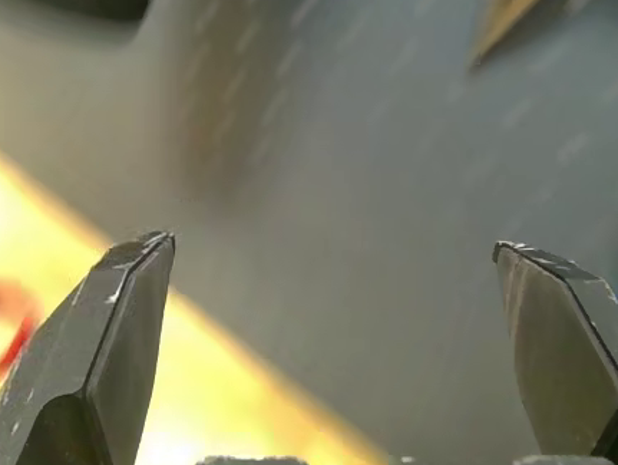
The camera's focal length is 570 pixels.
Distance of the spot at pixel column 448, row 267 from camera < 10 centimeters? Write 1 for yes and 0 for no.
0
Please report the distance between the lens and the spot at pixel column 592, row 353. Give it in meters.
Maybe 0.089 meters.
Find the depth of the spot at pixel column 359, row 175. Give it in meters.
I'd estimate 0.255 meters.
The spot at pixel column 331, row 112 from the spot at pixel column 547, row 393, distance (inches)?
Best guess: 6.7 inches.
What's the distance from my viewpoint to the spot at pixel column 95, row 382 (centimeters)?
Estimated at 8.0 centimeters.
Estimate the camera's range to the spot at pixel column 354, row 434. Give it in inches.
Depth: 12.5 inches.
